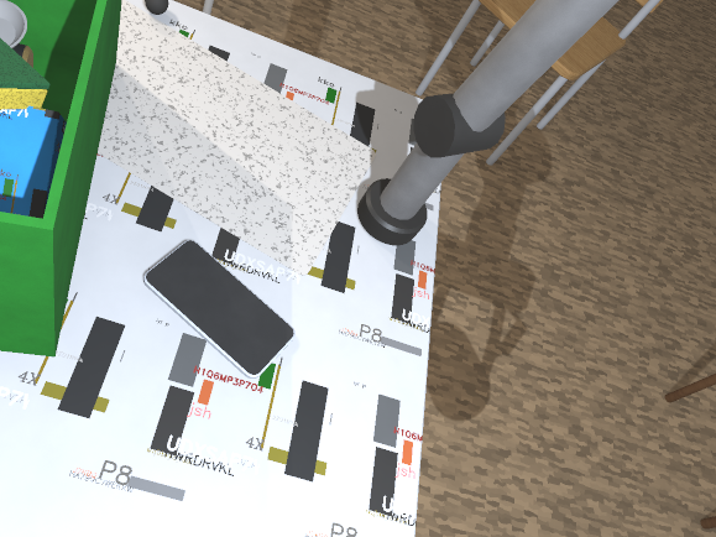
depth reading for the ball at pixel (156, 1) (cm): 82
depth order the spot at (669, 339) vs the sponge at pixel (0, 63) - farther: spot at (669, 339)
distance from camera to the spot at (361, 306) (cm): 74
the spot at (186, 282) or the spot at (25, 321) farther away: spot at (186, 282)
the spot at (34, 186) camera distance (cm): 54
